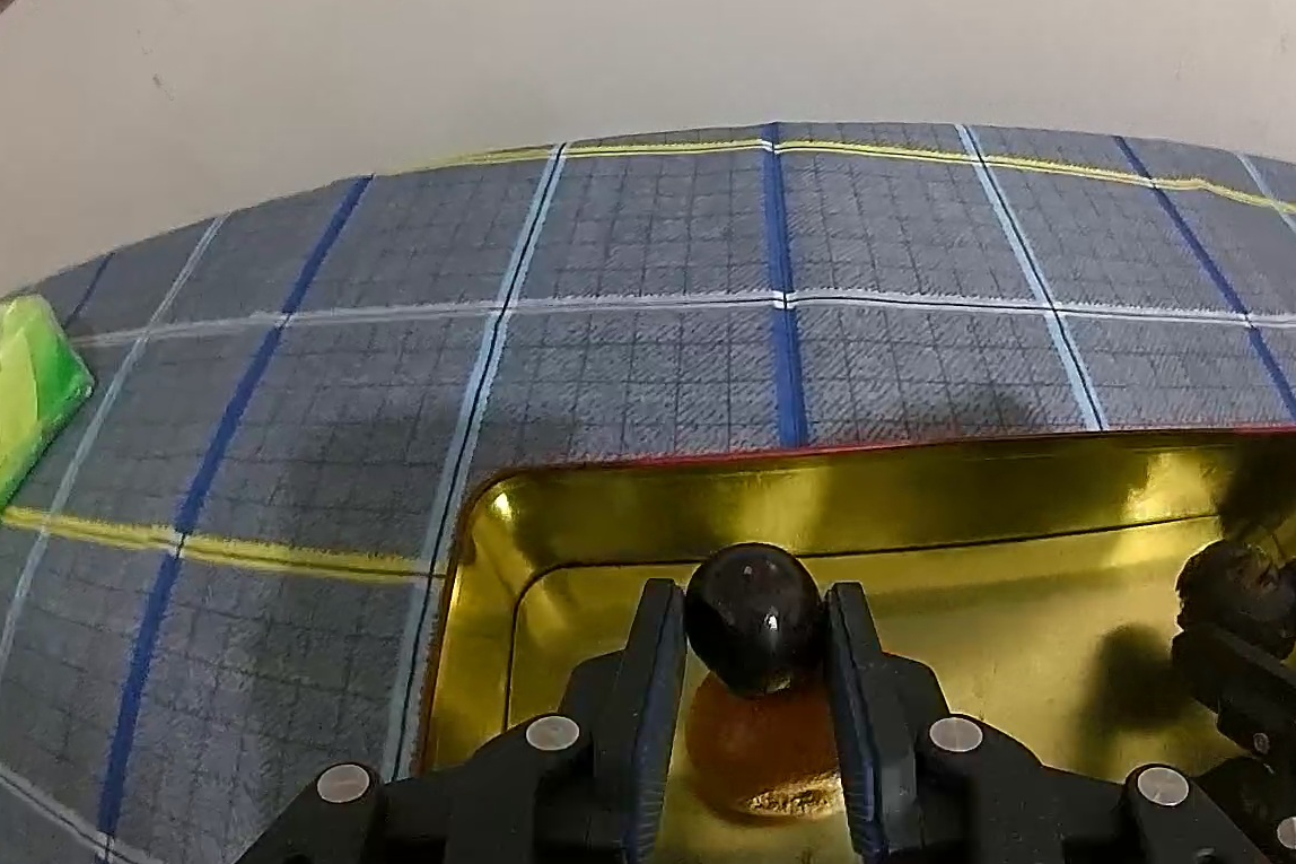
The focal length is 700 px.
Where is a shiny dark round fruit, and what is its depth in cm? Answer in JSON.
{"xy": [755, 622], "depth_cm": 10.9}
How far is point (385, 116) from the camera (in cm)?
40.9
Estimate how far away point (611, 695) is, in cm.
8.5
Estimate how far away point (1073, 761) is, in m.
0.14
